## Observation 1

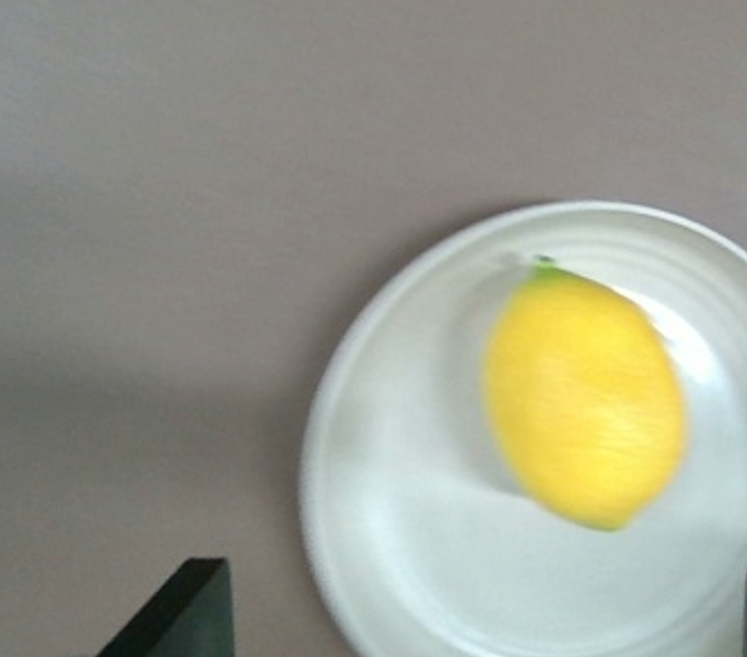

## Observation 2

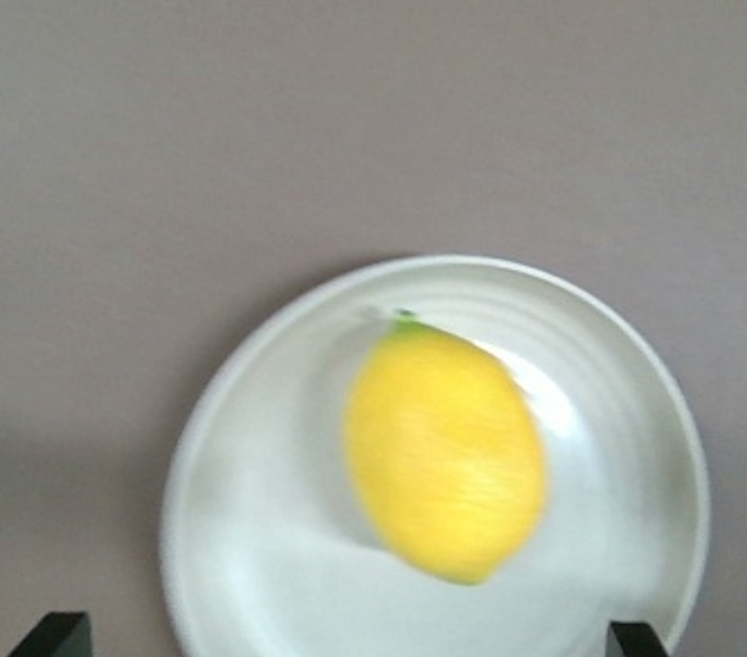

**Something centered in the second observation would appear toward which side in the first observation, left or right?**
Right.

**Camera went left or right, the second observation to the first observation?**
Left.

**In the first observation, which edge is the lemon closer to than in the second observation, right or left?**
Right.

